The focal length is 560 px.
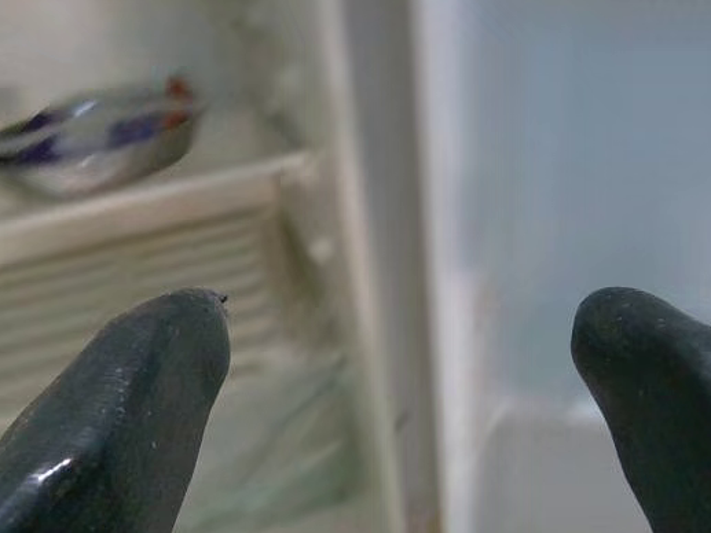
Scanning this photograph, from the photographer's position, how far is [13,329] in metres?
0.51

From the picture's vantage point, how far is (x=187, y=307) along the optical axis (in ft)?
0.28

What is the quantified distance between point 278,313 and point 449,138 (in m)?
0.30

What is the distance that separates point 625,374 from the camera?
0.09 meters

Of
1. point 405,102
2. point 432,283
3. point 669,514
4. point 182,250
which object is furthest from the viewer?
point 182,250

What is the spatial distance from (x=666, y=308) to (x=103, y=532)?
0.259ft

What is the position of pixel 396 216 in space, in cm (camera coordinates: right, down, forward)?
(1.7, -2.1, 23.5)

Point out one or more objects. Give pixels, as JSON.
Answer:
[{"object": "blurry foil dish", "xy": [85, 136]}]

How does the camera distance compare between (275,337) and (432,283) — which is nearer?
(432,283)

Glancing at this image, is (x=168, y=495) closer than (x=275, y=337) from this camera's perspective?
Yes

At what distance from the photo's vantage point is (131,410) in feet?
0.21

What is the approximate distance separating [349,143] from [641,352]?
0.15 meters

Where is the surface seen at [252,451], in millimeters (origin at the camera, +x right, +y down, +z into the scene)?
(-91, 163, 496)

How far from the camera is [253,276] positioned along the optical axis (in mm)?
527

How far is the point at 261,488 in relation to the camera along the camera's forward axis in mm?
530

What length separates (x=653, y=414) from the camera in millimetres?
78

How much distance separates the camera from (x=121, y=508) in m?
0.06

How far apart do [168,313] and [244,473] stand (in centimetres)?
47.1
